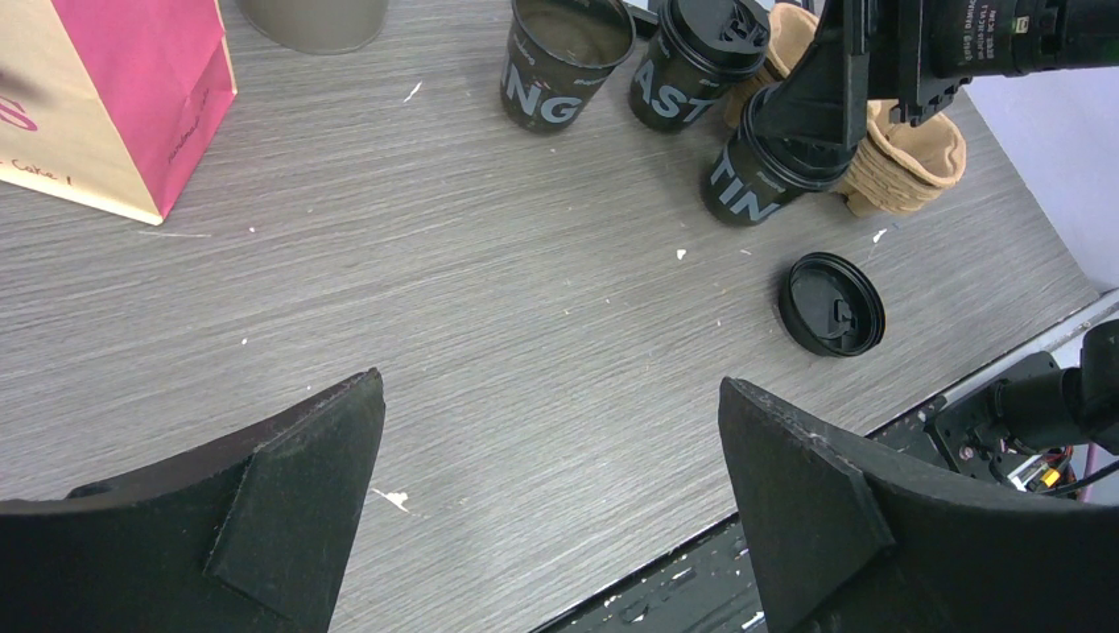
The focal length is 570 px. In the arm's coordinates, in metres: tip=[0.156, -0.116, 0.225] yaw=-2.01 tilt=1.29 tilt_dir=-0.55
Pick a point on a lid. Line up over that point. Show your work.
Lid: at (833, 313)
Going straight down, the gripper lands at: (433, 484)
Error right in the image ≈ 0.315 m
Error up in the image ≈ 0.147 m
Image right, in the arm's axes = (cos(yaw), sin(yaw)) = (cos(-2.01), sin(-2.01)) = (-0.425, -0.905)
Image up, in the arm's axes = (-sin(yaw), cos(yaw)) = (0.905, -0.425)
Move = error right × image right + error up × image up = 0.315 × (-0.425, -0.905) + 0.147 × (0.905, -0.425) = (-0.001, -0.348) m
New position = tip + move = (0.156, -0.116) + (-0.001, -0.348) = (0.155, -0.464) m
Length of the move = √((-0.001)² + (-0.348)²) = 0.348 m
Lined up before the move (within 0.02 m)? 0.348 ≥ 0.02, so no
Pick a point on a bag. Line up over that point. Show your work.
Bag: at (118, 89)
Going straight down, the gripper lands at: (433, 484)
Error right in the image ≈ -0.168 m
Error up in the image ≈ 0.153 m
Image right, in the arm's axes = (cos(yaw), sin(yaw)) = (cos(-2.01), sin(-2.01)) = (-0.425, -0.905)
Image up, in the arm's axes = (-sin(yaw), cos(yaw)) = (0.905, -0.425)
Move = error right × image right + error up × image up = -0.168 × (-0.425, -0.905) + 0.153 × (0.905, -0.425) = (0.210, 0.087) m
New position = tip + move = (0.156, -0.116) + (0.210, 0.087) = (0.366, -0.029) m
Length of the move = √(0.210² + 0.087²) = 0.227 m
Lined up before the move (within 0.02 m)? 0.227 ≥ 0.02, so no
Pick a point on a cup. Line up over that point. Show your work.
Cup: at (705, 56)
Going straight down, the gripper lands at: (433, 484)
Error right in the image ≈ 0.154 m
Error up in the image ≈ 0.290 m
Image right, in the arm's axes = (cos(yaw), sin(yaw)) = (cos(-2.01), sin(-2.01)) = (-0.425, -0.905)
Image up, in the arm's axes = (-sin(yaw), cos(yaw)) = (0.905, -0.425)
Move = error right × image right + error up × image up = 0.154 × (-0.425, -0.905) + 0.290 × (0.905, -0.425) = (0.197, -0.263) m
New position = tip + move = (0.156, -0.116) + (0.197, -0.263) = (0.353, -0.379) m
Length of the move = √(0.197² + (-0.263)²) = 0.329 m
Lined up before the move (within 0.02 m)? 0.329 ≥ 0.02, so no
